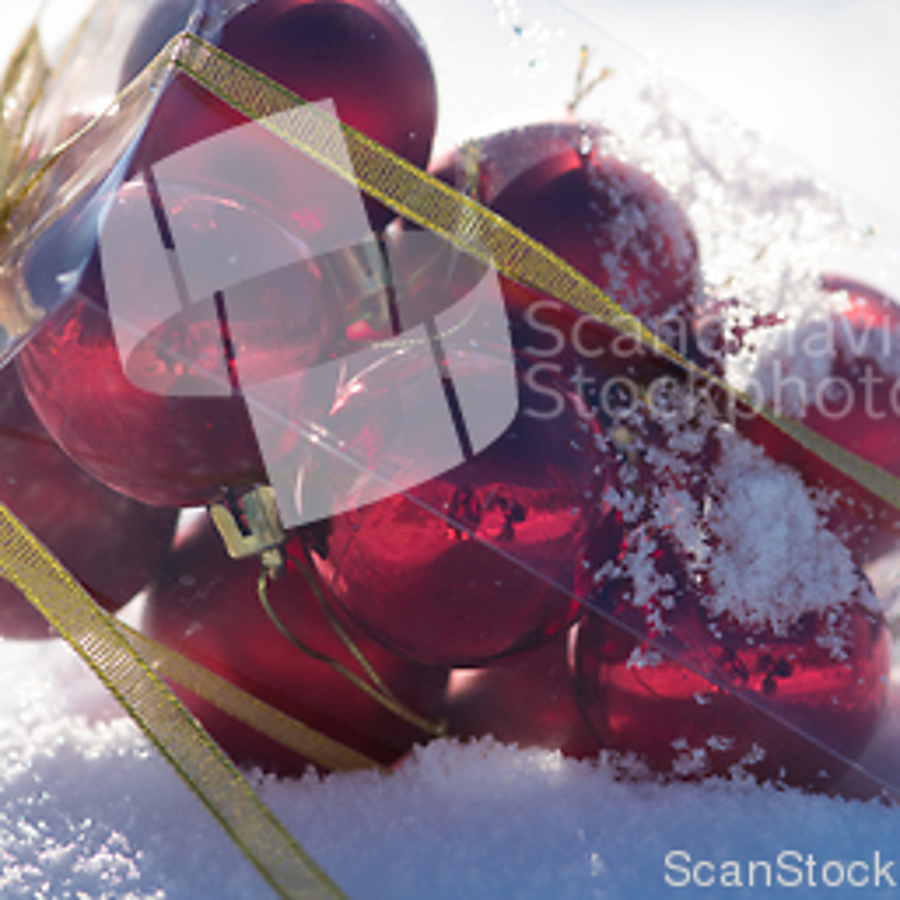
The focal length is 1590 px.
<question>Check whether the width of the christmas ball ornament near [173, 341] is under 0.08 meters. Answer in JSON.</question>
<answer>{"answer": true}</answer>
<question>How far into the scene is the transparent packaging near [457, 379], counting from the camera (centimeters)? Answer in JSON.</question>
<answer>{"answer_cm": 19.6}</answer>
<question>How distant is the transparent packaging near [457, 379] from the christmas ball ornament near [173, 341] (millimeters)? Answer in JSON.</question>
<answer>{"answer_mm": 35}</answer>
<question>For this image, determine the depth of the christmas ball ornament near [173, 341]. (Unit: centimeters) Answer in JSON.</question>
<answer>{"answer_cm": 18.5}</answer>
